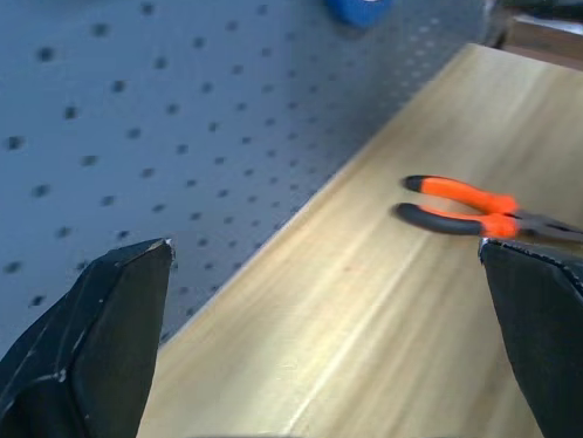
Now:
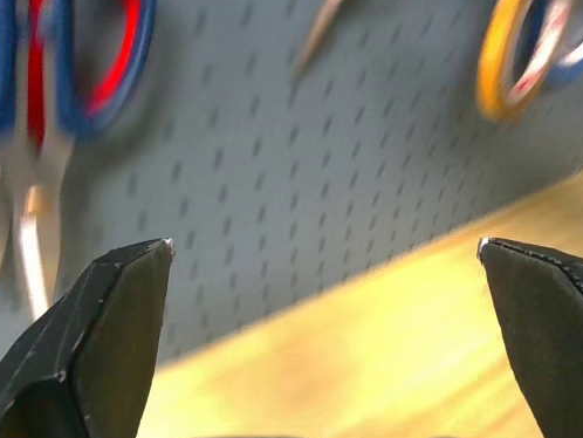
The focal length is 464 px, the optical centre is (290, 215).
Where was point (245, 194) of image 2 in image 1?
[0, 288]
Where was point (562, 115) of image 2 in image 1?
[377, 54]
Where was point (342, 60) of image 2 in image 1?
[77, 66]
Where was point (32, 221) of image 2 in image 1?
out of view
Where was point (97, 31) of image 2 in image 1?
out of view
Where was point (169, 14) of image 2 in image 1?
out of view
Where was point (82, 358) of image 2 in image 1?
on the gripper
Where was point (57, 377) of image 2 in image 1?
on the gripper
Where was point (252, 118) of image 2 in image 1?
out of view
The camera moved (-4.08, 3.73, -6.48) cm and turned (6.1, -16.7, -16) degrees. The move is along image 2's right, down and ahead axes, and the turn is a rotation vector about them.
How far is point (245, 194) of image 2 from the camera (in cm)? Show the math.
In image 1: (0, 288)
Lens distortion: small
With the camera's turn undone = (0, 288) rotated by (-6.1, 16.7, 16) degrees = (146, 270)
Disparity in x = 146 - 245 = -99 px
Pixels from centre = 146 - 290 = -144 px
Depth = (focal length * move right - pixels from centre * move ahead) / disparity = (464 * (-4.08) - (-144) * (-6.48)) / (-99) = (-1893.12 - 933.12) / (-99) = -2826.24 / (-99) = 28.5 cm
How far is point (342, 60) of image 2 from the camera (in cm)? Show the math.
In image 1: (77, 66)
Lens distortion: small
With the camera's turn undone = (77, 66) rotated by (-6.1, 16.7, 16) degrees = (264, 98)
Disparity in x = 264 - 342 = -78 px
Pixels from centre = 264 - 290 = -26 px
Depth = (focal length * move right - pixels from centre * move ahead) / disparity = (464 * (-4.08) - (-26) * (-6.48)) / (-78) = (-1893.12 - 168.48) / (-78) = -2061.6 / (-78) = 26.4 cm
